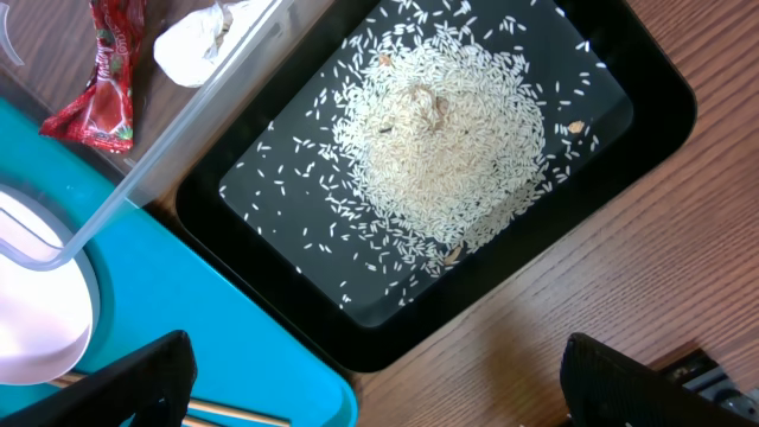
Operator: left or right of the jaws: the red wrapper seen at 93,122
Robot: left
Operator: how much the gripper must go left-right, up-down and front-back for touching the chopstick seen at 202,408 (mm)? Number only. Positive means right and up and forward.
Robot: -158, -234, 167
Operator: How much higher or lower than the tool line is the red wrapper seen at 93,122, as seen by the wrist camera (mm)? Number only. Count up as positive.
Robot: 18
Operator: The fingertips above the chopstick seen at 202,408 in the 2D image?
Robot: yes
